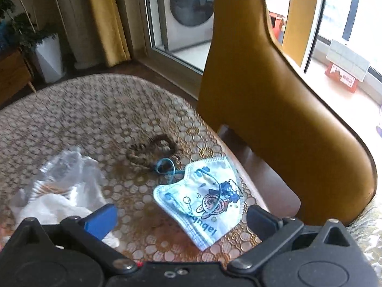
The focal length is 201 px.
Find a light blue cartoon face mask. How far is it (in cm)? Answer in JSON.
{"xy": [201, 199], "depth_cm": 22.3}
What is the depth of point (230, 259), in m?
0.19
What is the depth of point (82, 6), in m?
0.97
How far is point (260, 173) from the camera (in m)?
0.81
